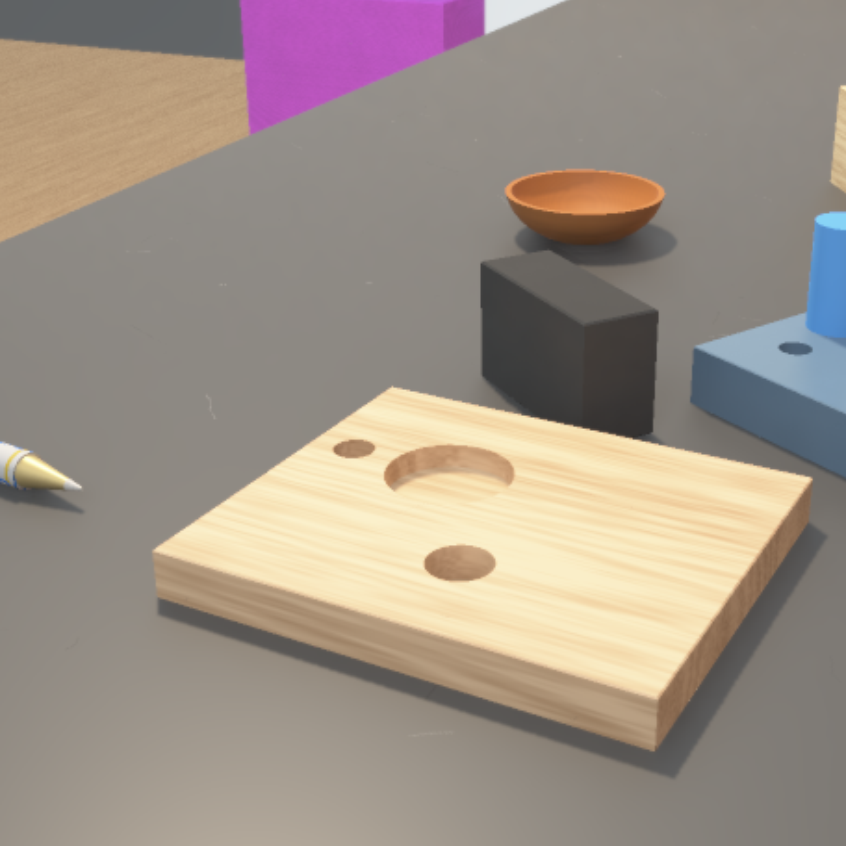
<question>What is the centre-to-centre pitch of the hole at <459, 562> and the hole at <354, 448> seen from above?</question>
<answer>approximately 8 centimetres</answer>
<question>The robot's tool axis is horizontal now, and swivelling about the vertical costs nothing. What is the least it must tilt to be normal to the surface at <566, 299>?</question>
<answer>approximately 89°</answer>
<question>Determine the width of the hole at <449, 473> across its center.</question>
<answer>approximately 4 centimetres</answer>
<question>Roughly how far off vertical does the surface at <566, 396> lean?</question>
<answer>approximately 0°</answer>
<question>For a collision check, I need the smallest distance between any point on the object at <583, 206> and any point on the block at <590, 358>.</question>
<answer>approximately 13 centimetres</answer>
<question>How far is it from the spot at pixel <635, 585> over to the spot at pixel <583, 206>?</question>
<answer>approximately 39 centimetres</answer>
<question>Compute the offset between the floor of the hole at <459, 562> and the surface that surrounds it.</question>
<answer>approximately 1 centimetre</answer>
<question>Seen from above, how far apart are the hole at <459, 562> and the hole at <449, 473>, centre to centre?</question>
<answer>approximately 6 centimetres</answer>
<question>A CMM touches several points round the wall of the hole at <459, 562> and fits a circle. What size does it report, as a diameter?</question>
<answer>approximately 2 centimetres</answer>
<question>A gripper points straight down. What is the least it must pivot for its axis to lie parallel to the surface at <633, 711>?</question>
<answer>approximately 0°</answer>
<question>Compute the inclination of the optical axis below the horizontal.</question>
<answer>approximately 25°</answer>
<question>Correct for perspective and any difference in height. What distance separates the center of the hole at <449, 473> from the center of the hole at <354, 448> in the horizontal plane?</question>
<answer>approximately 4 centimetres</answer>
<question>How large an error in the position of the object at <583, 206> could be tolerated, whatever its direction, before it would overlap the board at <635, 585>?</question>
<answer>approximately 20 centimetres</answer>
